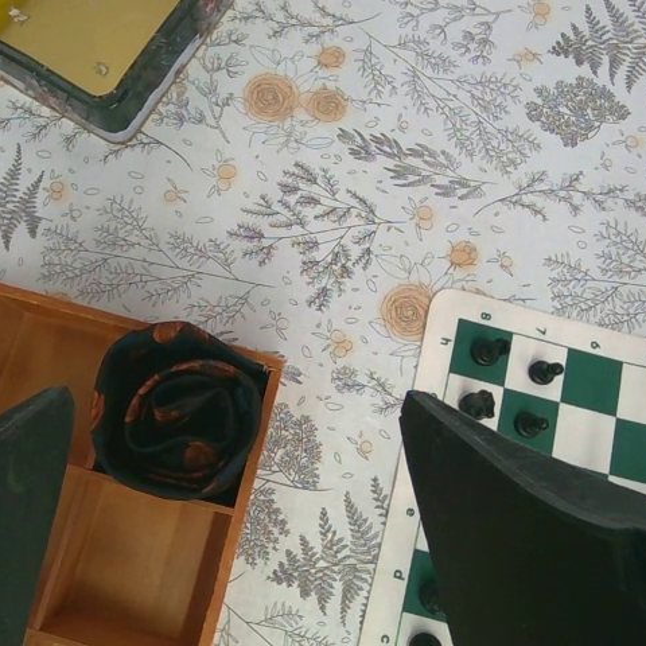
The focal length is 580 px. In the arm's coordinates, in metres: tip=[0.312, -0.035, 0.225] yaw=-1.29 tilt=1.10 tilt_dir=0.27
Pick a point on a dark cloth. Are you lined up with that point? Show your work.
Dark cloth: pixel (175, 409)
Going straight down, the gripper lands at: (237, 433)
Error right in the picture ≈ -0.033 m
Error up in the picture ≈ 0.013 m
Picture right, in the arm's axes = (cos(yaw), sin(yaw)) = (cos(-1.29), sin(-1.29)) = (0.277, -0.961)
Picture up, in the arm's axes = (-sin(yaw), cos(yaw)) = (0.961, 0.277)
Move = error right · picture right + error up · picture up = -0.033 · (0.277, -0.961) + 0.013 · (0.961, 0.277) = (0.003, 0.035) m
New position = tip + move = (0.312, -0.035) + (0.003, 0.035) = (0.315, 0.000) m
Distance to move = √(0.003² + 0.035²) = 0.035 m
Lined up (within 0.02 m)? 0.035 ≥ 0.02, so no
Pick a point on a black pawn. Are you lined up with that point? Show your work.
Black pawn: pixel (544, 370)
Going straight down, the gripper lands at: (237, 433)
Error right in the picture ≈ 0.196 m
Error up in the picture ≈ 0.041 m
Picture right, in the arm's axes = (cos(yaw), sin(yaw)) = (cos(-1.29), sin(-1.29)) = (0.277, -0.961)
Picture up, in the arm's axes = (-sin(yaw), cos(yaw)) = (0.961, 0.277)
Move = error right · picture right + error up · picture up = 0.196 · (0.277, -0.961) + 0.041 · (0.961, 0.277) = (0.094, -0.177) m
New position = tip + move = (0.312, -0.035) + (0.094, -0.177) = (0.406, -0.212) m
Distance to move = √(0.094² + (-0.177)²) = 0.200 m
Lined up (within 0.02 m)? 0.200 ≥ 0.02, so no
